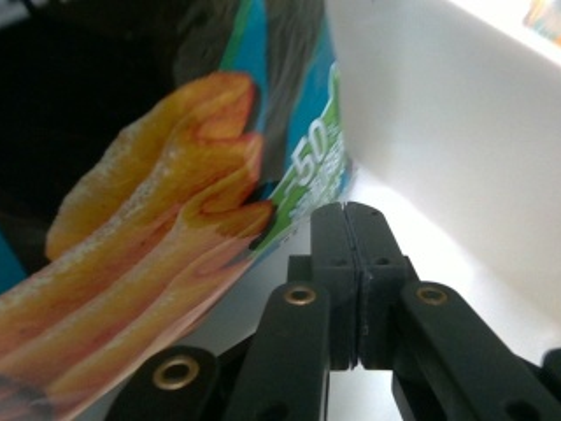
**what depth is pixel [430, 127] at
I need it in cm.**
12.1 centimetres.

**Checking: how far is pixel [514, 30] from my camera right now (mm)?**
88 millimetres.

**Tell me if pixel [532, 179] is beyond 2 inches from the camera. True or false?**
True.

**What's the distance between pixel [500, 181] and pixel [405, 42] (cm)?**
5.1 centimetres.

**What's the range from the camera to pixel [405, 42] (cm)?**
11.0 centimetres.

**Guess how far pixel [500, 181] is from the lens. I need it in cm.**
11.3 centimetres.

